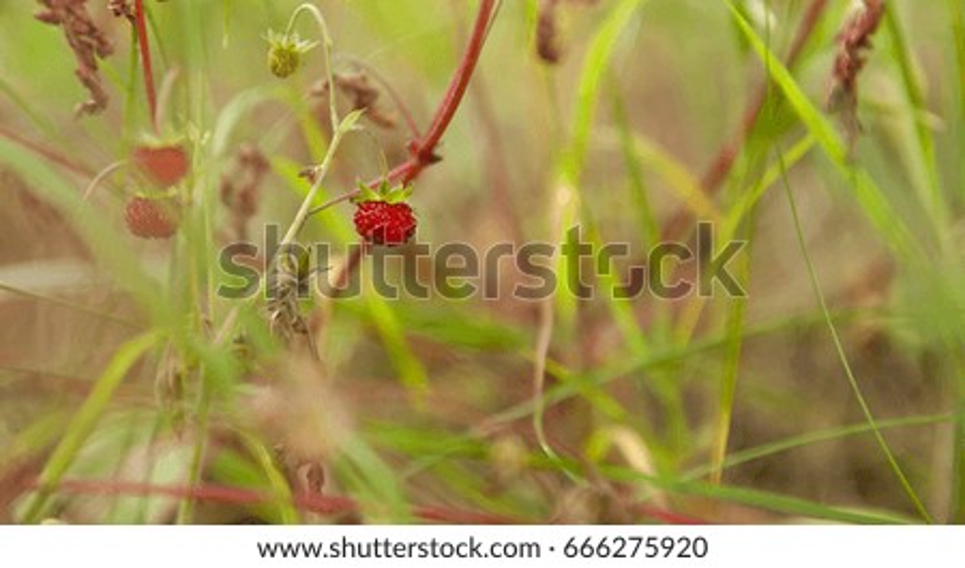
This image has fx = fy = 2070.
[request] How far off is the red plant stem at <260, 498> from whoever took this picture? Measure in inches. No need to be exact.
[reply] 16 inches
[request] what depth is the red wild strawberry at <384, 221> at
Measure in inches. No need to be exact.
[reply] 15 inches
